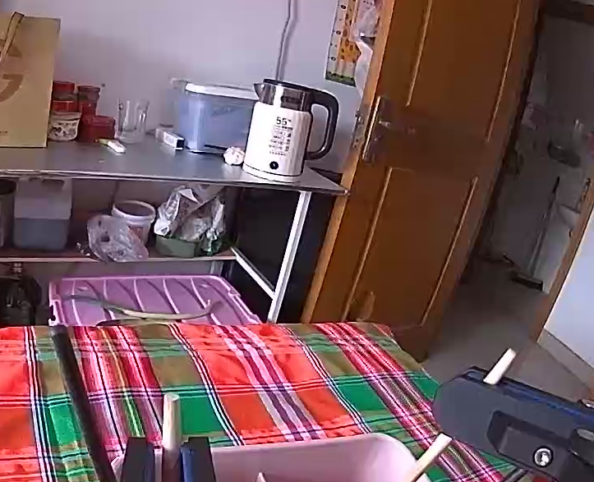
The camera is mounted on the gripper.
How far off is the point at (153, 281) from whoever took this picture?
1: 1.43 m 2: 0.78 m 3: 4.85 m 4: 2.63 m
1: 1.43 m
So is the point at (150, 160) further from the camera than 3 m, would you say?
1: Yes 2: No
2: No
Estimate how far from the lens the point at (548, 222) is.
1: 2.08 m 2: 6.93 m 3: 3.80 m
3: 3.80 m
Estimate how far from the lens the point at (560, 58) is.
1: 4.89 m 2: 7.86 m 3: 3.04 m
3: 3.04 m
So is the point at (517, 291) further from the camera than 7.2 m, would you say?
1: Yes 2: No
2: No
